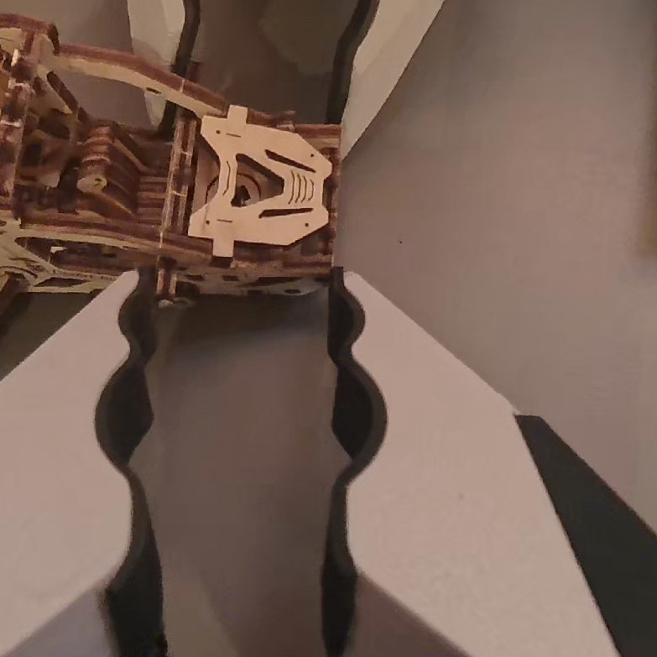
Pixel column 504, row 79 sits 177 mm from the camera.
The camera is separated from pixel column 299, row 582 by 145 mm.
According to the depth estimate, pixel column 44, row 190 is 135 mm from the camera.
